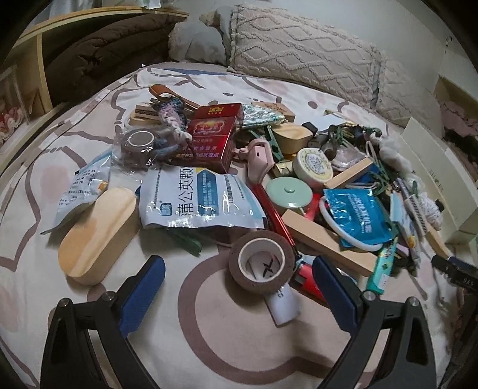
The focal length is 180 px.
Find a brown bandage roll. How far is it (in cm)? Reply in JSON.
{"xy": [254, 242], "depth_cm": 12.0}
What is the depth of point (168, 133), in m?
0.17
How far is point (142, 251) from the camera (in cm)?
12.7
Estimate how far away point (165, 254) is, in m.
0.13
